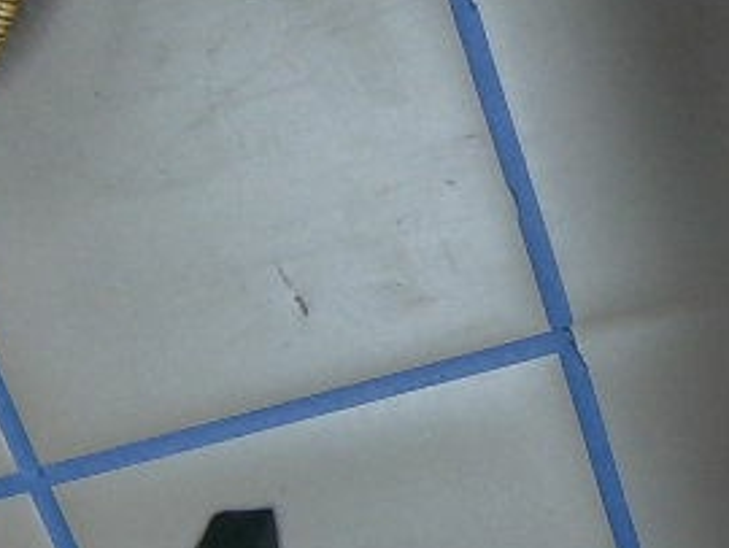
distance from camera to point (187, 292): 21.5 in
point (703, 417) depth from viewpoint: 21.0 in
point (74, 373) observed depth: 22.4 in
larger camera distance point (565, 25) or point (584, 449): point (584, 449)
